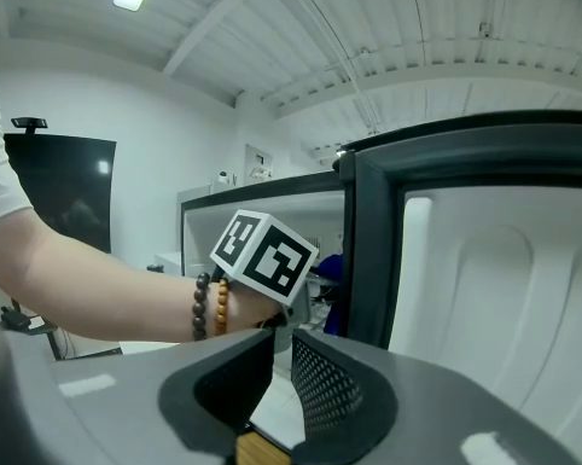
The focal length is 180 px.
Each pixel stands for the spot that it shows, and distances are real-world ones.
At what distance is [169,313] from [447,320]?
0.717 feet

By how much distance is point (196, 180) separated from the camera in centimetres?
170.5

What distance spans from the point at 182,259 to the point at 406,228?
0.436 meters

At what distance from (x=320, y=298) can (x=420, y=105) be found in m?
3.002

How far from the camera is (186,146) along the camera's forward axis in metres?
1.599

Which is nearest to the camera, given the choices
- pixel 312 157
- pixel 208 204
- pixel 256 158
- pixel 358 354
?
pixel 358 354

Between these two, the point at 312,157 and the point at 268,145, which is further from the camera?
the point at 312,157

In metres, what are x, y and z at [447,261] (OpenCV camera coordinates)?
(0.079, 0.014, 0.076)

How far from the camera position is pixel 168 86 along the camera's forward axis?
4.449 feet

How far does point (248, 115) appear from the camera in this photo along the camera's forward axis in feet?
6.642

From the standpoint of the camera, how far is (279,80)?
1.823 m

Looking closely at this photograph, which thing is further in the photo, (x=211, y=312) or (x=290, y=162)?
(x=290, y=162)

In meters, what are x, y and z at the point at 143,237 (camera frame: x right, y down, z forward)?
(-1.270, 0.031, 1.304)

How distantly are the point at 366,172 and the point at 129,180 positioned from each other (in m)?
1.823

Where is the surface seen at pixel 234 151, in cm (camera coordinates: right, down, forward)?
(-66.2, -97.0, 202.6)

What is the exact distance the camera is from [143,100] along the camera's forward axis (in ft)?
3.908

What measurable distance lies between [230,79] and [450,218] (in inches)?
101.59

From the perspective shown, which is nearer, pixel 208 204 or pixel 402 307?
pixel 402 307

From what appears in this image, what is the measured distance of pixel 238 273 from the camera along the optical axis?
0.497ft

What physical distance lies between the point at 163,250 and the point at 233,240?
1688 millimetres

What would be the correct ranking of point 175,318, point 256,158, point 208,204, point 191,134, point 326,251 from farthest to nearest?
point 256,158, point 191,134, point 326,251, point 208,204, point 175,318

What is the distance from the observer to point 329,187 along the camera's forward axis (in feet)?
0.581

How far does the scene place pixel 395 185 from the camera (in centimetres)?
9.0
